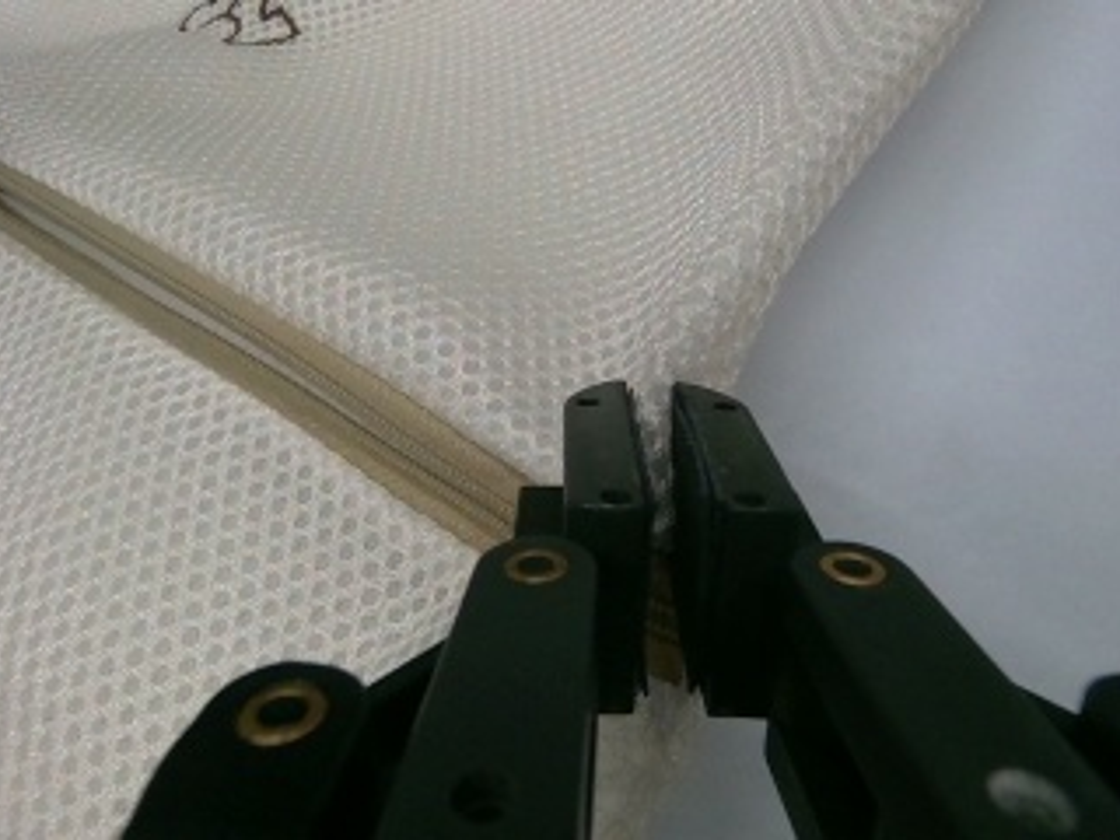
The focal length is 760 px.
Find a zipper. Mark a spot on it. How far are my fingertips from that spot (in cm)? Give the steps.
Where the fingertips would meet: at (643, 463), depth ≈ 11.2 cm
Zipper: at (376, 428), depth ≈ 12.1 cm
Forward = object depth − fingertip depth = 12.1 − 11.2 = 0.9 cm
Right of the fingertips ≈ -4.2 cm
Down from the fingertips ≈ -0.5 cm
Distance = √(forward² + right² + down²) = √(0.9² + (-4.2)² + (-0.5)²) = 4.3 cm
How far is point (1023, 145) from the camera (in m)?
0.17
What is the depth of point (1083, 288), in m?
0.15
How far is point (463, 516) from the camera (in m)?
0.11
